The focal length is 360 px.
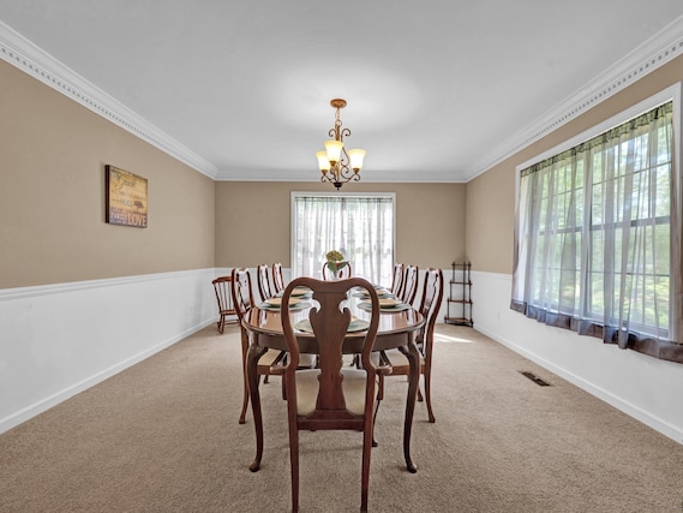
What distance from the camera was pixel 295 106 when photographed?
3345 millimetres

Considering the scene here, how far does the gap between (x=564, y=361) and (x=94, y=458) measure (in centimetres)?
364

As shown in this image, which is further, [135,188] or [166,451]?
[135,188]

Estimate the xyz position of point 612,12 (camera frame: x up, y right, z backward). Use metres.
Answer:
(1.39, 1.55, -2.04)

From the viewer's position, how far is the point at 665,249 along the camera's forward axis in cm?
228

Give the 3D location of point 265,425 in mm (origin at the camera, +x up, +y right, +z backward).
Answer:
(-1116, -499, -2380)

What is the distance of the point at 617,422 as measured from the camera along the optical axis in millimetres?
2424

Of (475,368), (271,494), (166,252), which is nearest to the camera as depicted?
(271,494)

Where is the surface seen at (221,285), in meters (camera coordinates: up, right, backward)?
(-0.44, -1.85, -5.55)

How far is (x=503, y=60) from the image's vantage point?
2548 millimetres

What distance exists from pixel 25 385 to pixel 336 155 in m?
2.79

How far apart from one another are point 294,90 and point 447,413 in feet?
9.18

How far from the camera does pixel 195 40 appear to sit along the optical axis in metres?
2.33

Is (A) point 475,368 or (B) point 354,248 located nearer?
(A) point 475,368

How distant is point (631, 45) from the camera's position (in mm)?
2368

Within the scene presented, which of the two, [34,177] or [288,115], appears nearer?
[34,177]

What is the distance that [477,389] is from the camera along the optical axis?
3.01m

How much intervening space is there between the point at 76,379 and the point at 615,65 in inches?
187

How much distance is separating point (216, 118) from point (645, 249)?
3.81 m

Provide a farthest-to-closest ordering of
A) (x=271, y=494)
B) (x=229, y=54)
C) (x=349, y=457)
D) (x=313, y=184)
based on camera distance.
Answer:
(x=313, y=184) > (x=229, y=54) > (x=349, y=457) > (x=271, y=494)

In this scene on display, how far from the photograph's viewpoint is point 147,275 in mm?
3944

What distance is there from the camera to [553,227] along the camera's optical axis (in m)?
3.44

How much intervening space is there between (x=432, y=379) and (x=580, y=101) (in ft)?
8.98
